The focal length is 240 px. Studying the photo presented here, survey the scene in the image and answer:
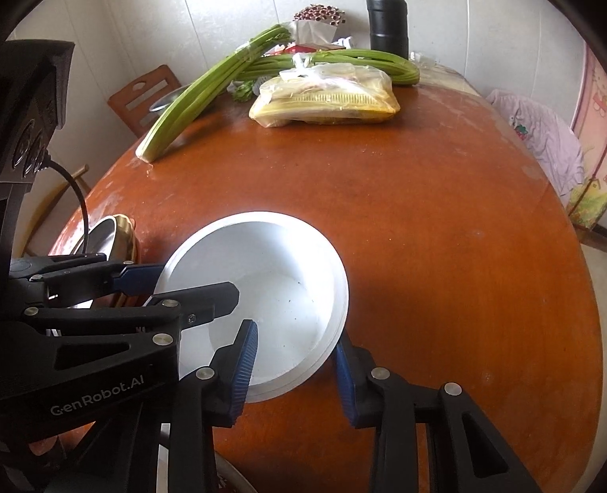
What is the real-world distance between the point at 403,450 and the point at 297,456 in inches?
4.07

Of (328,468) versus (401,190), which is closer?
(328,468)

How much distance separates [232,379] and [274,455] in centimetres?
8.9

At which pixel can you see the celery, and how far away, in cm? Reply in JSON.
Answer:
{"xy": [204, 96], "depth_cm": 34.5}

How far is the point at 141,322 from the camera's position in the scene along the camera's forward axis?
2.74 inches

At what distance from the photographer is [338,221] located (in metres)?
0.208

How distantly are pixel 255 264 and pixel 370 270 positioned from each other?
84mm

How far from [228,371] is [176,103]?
0.417 meters

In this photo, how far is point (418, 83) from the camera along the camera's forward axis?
0.438 m

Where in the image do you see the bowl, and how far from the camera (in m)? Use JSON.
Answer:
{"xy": [267, 285], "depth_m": 0.162}

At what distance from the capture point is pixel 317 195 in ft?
0.758

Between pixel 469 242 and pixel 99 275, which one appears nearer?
pixel 99 275

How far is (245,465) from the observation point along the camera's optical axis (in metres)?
0.103

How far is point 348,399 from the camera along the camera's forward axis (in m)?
0.070

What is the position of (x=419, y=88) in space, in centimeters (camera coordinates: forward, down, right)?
(41.4, -35.3, 25.7)

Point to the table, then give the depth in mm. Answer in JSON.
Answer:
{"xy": [436, 238], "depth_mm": 185}

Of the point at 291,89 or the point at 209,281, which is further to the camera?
the point at 291,89

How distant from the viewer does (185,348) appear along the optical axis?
114 millimetres

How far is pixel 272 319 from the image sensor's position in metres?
0.150

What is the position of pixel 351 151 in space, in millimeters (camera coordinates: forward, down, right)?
(271, -112, 56)
